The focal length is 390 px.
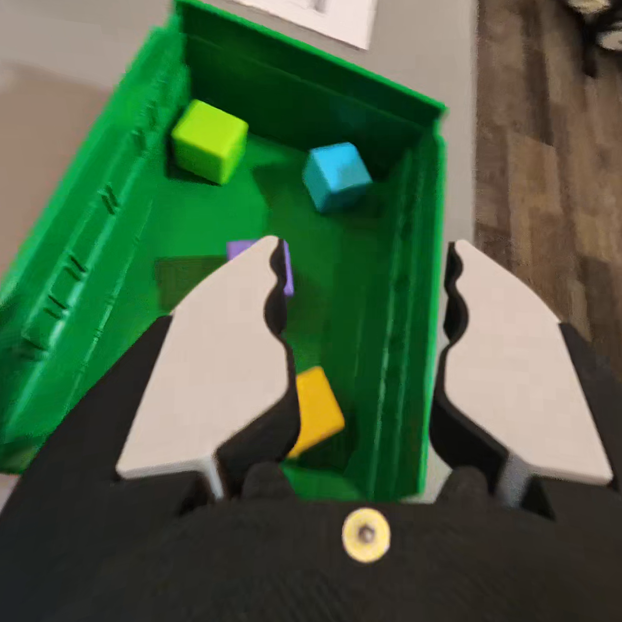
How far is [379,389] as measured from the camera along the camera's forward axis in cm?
27.1

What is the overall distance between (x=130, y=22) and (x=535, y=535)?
0.47 meters

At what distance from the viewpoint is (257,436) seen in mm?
73

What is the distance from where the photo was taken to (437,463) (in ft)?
1.04

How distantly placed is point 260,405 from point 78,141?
33.7cm

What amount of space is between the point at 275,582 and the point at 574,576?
3.6cm

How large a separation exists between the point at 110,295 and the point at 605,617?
30.2 centimetres

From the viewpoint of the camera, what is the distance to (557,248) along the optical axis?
132.5 cm

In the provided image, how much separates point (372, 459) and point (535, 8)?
249.1 cm

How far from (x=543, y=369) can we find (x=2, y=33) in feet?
1.50

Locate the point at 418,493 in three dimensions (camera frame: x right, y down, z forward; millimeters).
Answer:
(57, 92, 206)

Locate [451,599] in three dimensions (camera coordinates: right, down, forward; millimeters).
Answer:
(17, 33, 47)

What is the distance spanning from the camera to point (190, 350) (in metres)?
0.09

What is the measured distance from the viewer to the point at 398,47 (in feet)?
1.42

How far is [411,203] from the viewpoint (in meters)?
0.30

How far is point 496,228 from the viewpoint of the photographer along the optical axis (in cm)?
128.7

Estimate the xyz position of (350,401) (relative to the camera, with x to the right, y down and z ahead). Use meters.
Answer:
(0.035, 0.068, 0.313)

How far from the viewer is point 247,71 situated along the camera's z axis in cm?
29.6
